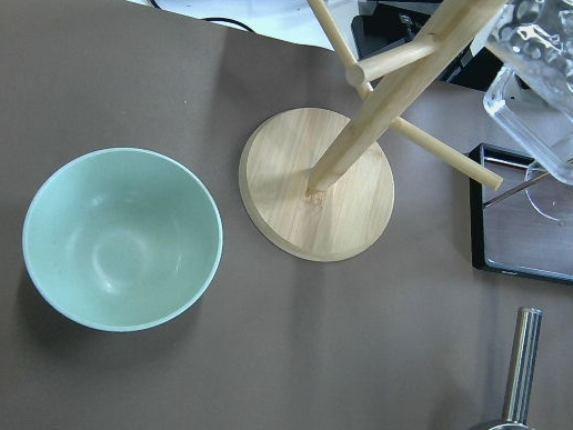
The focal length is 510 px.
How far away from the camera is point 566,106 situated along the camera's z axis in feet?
0.745

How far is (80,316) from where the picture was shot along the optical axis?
1.105 feet

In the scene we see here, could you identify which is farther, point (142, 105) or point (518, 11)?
point (142, 105)

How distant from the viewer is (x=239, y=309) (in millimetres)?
421

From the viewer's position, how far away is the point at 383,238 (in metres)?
0.480

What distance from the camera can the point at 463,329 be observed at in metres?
0.472

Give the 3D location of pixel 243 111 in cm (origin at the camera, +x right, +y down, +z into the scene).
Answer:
(-4.0, -9.7, 48.2)

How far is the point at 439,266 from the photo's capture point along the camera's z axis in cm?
48.6

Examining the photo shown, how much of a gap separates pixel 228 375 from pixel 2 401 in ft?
0.521

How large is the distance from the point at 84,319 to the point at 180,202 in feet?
0.364

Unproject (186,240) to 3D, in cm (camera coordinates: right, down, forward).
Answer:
(-7.8, 2.0, 39.8)

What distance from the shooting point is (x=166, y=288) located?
38.6cm

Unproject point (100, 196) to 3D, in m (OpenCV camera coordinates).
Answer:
(-0.142, -0.014, 0.391)

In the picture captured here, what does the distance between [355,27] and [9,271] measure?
1.697ft

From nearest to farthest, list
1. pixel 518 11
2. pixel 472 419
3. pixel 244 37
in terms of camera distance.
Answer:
pixel 518 11
pixel 472 419
pixel 244 37

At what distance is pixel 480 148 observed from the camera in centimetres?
52.6

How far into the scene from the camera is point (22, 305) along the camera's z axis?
378mm

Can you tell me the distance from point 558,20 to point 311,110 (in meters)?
0.285

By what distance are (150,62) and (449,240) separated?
0.328 metres

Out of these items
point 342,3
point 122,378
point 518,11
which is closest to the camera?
point 518,11

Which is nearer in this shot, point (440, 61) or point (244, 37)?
point (440, 61)

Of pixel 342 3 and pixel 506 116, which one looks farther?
pixel 342 3

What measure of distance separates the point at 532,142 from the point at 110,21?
0.384m
